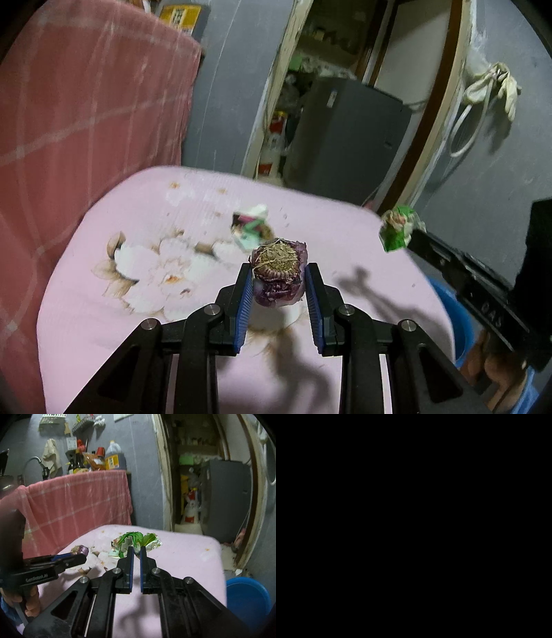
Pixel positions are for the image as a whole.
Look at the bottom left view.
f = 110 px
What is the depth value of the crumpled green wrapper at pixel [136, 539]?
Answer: 129 millimetres.
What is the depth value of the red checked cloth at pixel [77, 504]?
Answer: 359 millimetres.
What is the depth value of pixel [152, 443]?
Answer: 505 millimetres.
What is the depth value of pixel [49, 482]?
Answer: 240 millimetres.
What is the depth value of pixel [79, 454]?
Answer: 584 millimetres.
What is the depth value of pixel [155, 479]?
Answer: 603 millimetres.
